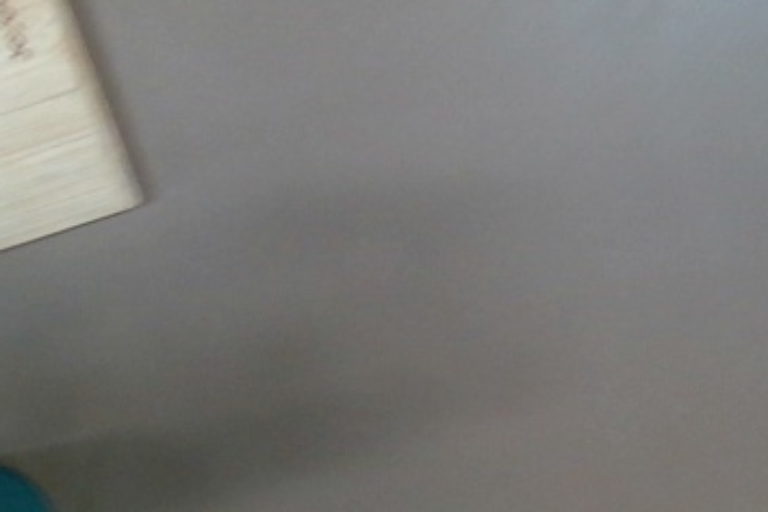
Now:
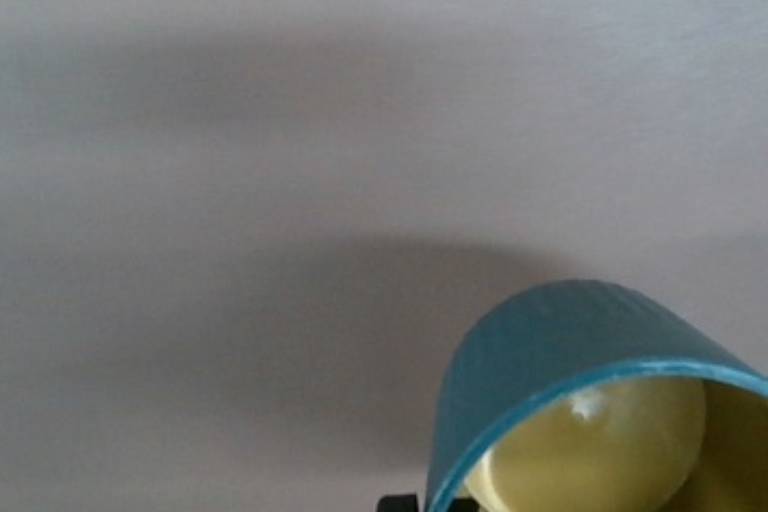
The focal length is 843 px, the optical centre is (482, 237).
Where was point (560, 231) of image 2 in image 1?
out of view
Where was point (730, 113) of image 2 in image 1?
out of view
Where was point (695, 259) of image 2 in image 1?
out of view
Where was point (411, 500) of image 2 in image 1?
on the gripper
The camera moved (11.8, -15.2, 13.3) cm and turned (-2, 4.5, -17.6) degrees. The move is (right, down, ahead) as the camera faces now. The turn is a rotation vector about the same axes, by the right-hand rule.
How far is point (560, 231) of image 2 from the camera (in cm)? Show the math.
Match in image 1: out of view, so can't triangulate
Estimated depth ≈ 27.8 cm
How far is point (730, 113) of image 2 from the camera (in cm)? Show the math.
Match in image 1: out of view, so can't triangulate
Estimated depth ≈ 27.0 cm
